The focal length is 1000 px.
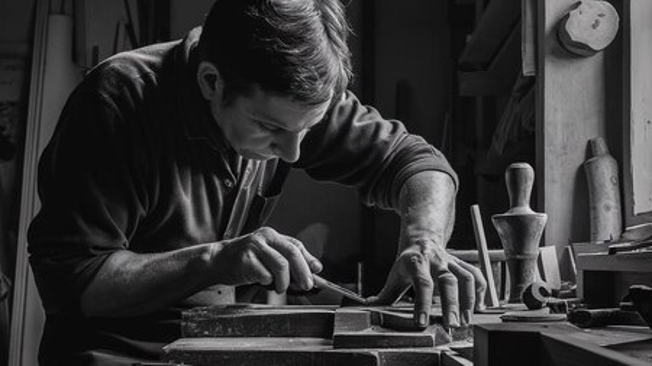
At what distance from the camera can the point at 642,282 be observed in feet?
6.25

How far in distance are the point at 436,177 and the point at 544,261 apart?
37 centimetres

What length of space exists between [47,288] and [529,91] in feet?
6.13

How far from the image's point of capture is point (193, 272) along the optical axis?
6.31 feet

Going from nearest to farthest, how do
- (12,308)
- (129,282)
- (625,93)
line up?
(129,282) < (625,93) < (12,308)

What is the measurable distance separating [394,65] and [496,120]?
59.0 inches

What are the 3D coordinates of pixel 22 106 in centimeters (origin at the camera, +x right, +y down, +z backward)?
(-188, -48, -616)

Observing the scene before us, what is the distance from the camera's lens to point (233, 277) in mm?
1843

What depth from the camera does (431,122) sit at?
6525 millimetres

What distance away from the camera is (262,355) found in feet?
4.95

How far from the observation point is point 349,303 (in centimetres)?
206

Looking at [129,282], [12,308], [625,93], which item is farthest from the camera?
[12,308]

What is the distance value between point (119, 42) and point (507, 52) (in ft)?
9.89

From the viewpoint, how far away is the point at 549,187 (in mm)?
2770

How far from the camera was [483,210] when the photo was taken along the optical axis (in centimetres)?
515

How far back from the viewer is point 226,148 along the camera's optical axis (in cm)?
224

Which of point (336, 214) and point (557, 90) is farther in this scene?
point (336, 214)

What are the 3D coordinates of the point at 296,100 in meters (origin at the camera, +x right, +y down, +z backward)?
(-0.06, -0.17, -2.01)

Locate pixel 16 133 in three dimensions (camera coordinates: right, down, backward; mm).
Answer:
(-1914, -304, -6155)

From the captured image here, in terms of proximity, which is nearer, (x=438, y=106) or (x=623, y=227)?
(x=623, y=227)

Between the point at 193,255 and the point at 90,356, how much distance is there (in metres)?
0.29

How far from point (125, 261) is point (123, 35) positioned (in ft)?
15.5

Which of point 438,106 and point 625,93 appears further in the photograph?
point 438,106
